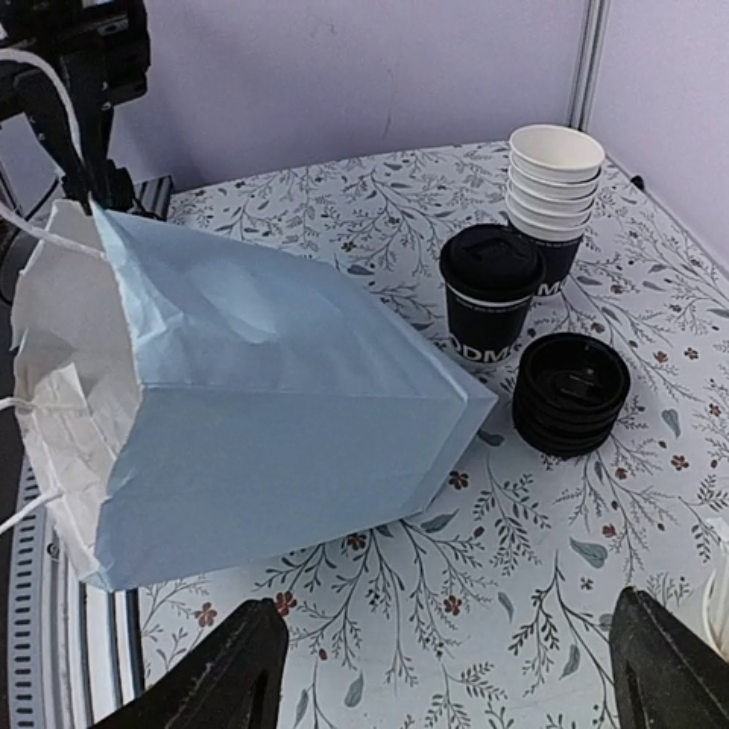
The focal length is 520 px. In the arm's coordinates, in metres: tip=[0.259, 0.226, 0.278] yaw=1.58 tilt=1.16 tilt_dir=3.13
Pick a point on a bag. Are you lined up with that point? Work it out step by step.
Bag: pixel (228, 409)
Where the gripper would land if lowered vertically: (429, 702)
Offset right in the picture ≈ -0.074 m
Offset up in the picture ≈ 0.082 m
Picture right, in the arm's axes = (cos(yaw), sin(yaw)) = (cos(1.58), sin(1.58)) = (-0.009, 1.000)
Picture up, in the arm's axes = (-sin(yaw), cos(yaw)) = (-1.000, -0.009)
Move = offset right × picture right + offset up × picture up = -0.074 × (-0.009, 1.000) + 0.082 × (-1.000, -0.009) = (-0.081, -0.075) m
Goal = tip + move = (0.259, 0.226) + (-0.081, -0.075) = (0.178, 0.151) m
Distance to move = √((-0.081)² + (-0.075)²) = 0.110 m
Lined up (within 0.02 m)? 0.110 ≥ 0.02, so no
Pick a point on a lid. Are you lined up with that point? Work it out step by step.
Lid: pixel (488, 261)
Where the gripper would land if lowered vertically: (429, 702)
Offset right in the picture ≈ 0.047 m
Offset up in the picture ≈ 0.305 m
Picture right, in the arm's axes = (cos(yaw), sin(yaw)) = (cos(1.58), sin(1.58)) = (-0.009, 1.000)
Picture up, in the arm's axes = (-sin(yaw), cos(yaw)) = (-1.000, -0.009)
Move = offset right × picture right + offset up × picture up = 0.047 × (-0.009, 1.000) + 0.305 × (-1.000, -0.009) = (-0.305, 0.044) m
Goal = tip + move = (0.259, 0.226) + (-0.305, 0.044) = (-0.046, 0.270) m
Distance to move = √((-0.305)² + 0.044²) = 0.308 m
Lined up (within 0.02 m)? 0.308 ≥ 0.02, so no
